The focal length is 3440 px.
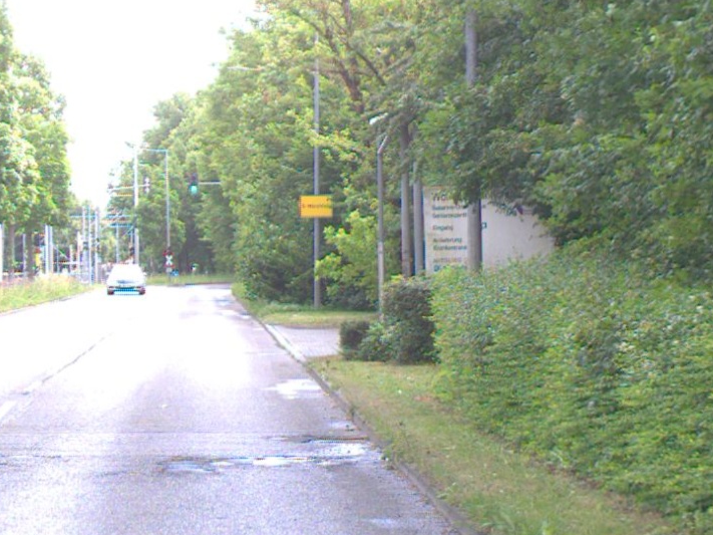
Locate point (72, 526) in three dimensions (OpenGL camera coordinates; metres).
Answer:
(-1.66, -1.51, -20.09)

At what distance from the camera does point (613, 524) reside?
1801 cm

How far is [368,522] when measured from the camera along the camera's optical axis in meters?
20.8

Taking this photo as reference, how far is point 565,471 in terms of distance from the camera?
2280 centimetres

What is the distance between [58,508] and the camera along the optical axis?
2152 centimetres

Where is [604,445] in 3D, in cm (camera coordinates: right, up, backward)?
(157, -112, -2200)

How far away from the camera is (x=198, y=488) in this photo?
23675 millimetres

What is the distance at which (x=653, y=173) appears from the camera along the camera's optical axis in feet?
76.1

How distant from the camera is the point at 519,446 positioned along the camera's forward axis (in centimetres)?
2593

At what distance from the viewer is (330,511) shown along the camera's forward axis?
2163 centimetres

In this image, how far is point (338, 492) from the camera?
23273 millimetres
